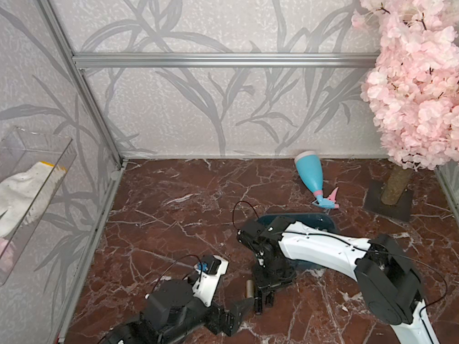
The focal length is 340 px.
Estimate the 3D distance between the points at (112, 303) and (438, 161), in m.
0.915
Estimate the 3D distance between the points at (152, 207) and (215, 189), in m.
0.212
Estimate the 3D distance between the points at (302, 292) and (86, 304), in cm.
57.6
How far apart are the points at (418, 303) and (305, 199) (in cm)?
57.4
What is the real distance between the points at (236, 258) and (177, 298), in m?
0.430
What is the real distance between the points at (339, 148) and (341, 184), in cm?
16.8
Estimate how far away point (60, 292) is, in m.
0.936
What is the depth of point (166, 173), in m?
1.189
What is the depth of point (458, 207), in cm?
115.7
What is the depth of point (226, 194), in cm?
113.1
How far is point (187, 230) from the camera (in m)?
1.041
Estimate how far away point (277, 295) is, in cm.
90.5
